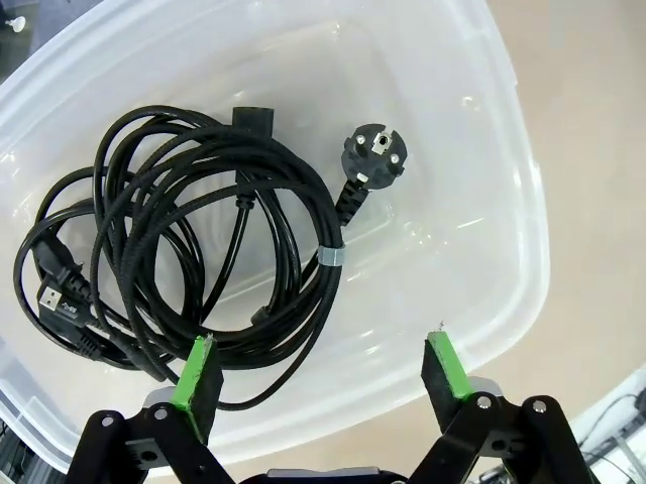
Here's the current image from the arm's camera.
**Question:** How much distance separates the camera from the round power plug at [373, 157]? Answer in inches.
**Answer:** ~7.4 inches

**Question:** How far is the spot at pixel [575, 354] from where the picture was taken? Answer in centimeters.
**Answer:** ~33.8 centimeters

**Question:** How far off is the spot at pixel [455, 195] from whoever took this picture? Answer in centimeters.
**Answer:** ~25.1 centimeters

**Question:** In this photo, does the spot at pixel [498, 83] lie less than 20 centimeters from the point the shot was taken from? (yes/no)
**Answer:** yes

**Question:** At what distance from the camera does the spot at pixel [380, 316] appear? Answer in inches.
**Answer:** ~11.2 inches

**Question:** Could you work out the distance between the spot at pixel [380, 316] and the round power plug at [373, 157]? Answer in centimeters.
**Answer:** ~14.1 centimeters

